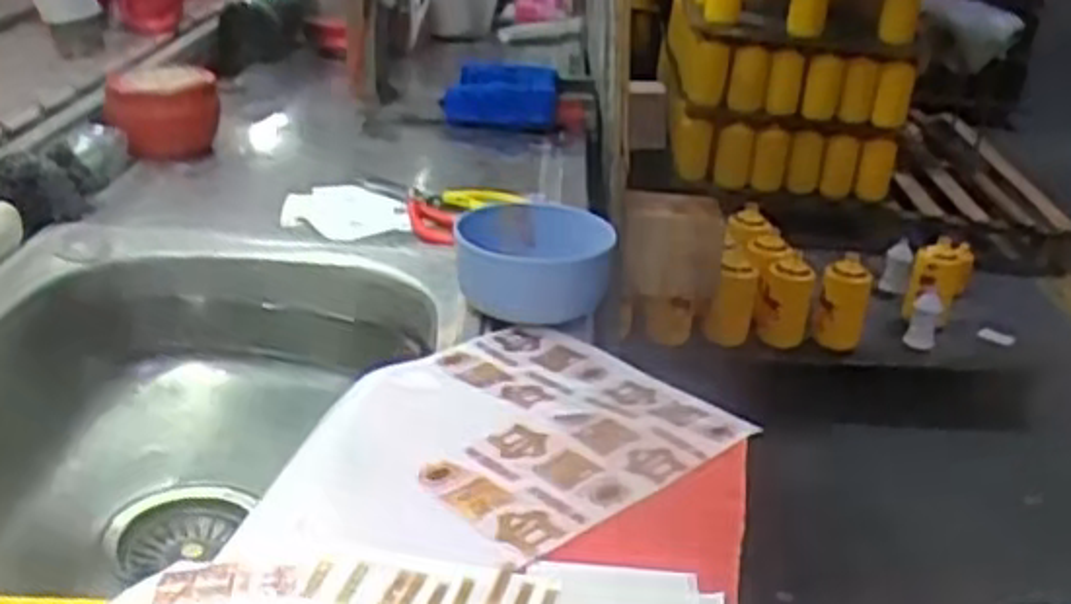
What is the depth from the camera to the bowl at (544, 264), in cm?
77.1
